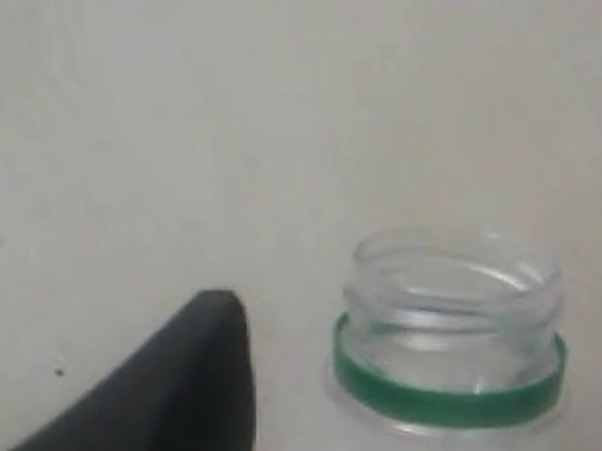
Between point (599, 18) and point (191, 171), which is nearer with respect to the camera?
point (599, 18)

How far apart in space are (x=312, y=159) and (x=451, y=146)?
0.023 meters

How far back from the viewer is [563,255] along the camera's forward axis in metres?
0.152

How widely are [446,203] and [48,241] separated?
71 millimetres

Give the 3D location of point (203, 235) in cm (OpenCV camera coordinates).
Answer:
(-1.6, 0.2, 17.0)

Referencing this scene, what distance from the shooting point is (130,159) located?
0.170m

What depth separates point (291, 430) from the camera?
0.175 metres

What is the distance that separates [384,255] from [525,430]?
37 millimetres

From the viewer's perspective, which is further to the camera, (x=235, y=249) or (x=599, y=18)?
(x=235, y=249)

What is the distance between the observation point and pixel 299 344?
0.169m

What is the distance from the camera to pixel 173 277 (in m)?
0.174

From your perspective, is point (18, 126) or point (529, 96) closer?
point (529, 96)

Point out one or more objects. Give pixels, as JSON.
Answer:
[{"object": "bottle", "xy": [455, 338]}]

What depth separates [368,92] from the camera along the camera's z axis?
15.6 centimetres

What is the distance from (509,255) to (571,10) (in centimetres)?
4.0

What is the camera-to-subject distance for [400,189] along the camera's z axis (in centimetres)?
15.8

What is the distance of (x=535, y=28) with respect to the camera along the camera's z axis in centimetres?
14.5

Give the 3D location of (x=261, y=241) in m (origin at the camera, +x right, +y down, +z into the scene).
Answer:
(-0.007, 0.003, 0.167)
